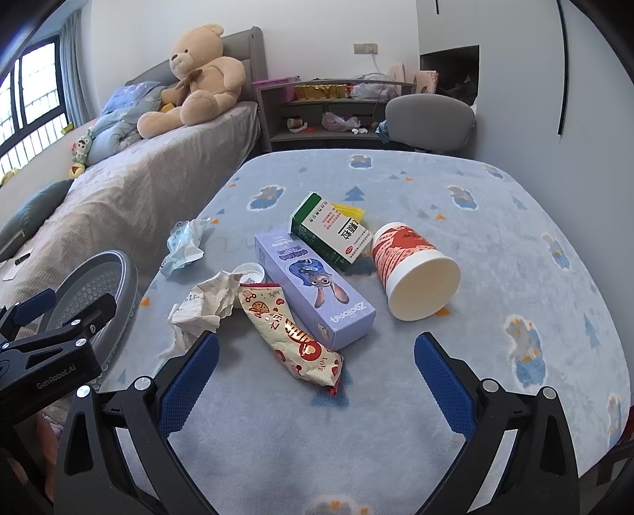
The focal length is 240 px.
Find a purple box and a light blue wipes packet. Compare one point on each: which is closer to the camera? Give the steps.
Purple box: pixel (333, 311), depth ~ 18.6 cm
Light blue wipes packet: pixel (186, 237), depth ~ 27.7 cm
Comparison: 18.6 < 27.7
Answer: purple box
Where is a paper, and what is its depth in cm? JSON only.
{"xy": [210, 299], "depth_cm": 19.5}
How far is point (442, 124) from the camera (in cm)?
69.5
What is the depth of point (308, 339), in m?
0.172
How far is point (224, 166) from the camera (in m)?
1.087
